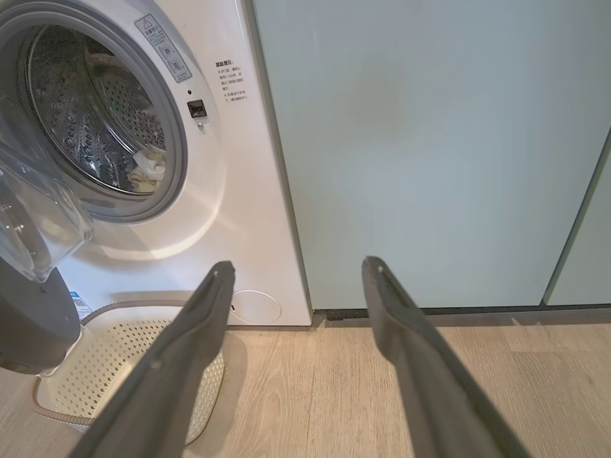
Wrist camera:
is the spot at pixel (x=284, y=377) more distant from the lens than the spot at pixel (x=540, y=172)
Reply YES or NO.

YES

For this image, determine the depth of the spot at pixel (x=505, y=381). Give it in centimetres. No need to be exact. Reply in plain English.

The camera is separated from the spot at pixel (x=505, y=381) by 53cm.

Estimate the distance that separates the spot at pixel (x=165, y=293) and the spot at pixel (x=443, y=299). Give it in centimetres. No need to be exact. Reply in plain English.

distance from the spot at pixel (x=165, y=293) to the spot at pixel (x=443, y=299) is roughly 55cm

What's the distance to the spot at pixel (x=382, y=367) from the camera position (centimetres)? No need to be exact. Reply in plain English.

The depth of the spot at pixel (x=382, y=367) is 58cm.

